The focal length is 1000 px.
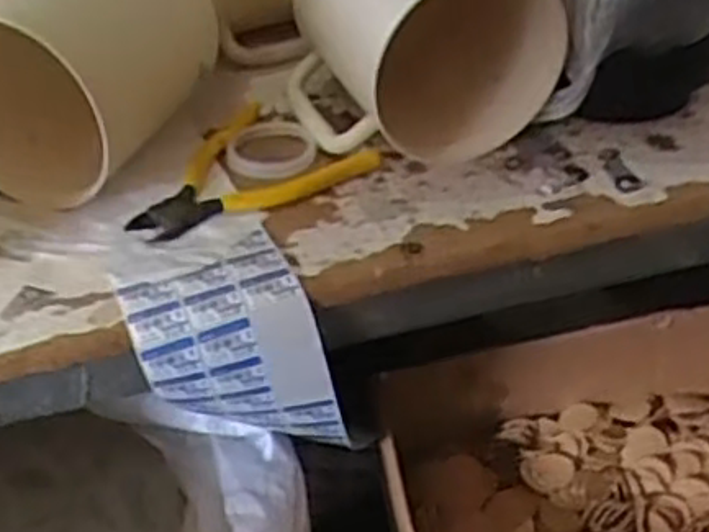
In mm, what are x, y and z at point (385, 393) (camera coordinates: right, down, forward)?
(24, 102, 797)

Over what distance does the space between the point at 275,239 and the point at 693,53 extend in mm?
308

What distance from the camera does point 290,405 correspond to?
62.3 centimetres

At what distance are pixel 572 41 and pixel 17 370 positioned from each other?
0.425 metres

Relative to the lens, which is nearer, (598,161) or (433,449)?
(598,161)

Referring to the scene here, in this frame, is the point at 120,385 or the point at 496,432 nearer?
the point at 120,385

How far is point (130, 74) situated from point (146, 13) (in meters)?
0.115

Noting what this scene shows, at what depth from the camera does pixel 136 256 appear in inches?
24.31

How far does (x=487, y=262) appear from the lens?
0.637m

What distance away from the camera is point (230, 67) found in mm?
831

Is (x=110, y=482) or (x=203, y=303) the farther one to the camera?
(x=110, y=482)

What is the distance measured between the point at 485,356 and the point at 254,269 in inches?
10.21

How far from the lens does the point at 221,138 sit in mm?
734

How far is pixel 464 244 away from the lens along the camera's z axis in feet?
2.086

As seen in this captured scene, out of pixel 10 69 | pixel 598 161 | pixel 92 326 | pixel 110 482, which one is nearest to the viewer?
pixel 92 326

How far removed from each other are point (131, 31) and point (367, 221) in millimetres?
365

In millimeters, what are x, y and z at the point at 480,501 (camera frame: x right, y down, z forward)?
(100, 188, 802)

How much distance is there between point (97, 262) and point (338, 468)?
394 millimetres

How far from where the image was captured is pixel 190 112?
731 millimetres

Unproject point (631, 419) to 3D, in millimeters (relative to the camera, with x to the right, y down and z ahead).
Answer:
(225, 127, 838)

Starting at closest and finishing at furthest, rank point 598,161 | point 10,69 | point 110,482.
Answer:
1. point 10,69
2. point 598,161
3. point 110,482

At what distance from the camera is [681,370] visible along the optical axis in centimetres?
84.4

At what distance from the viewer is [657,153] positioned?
0.711 meters
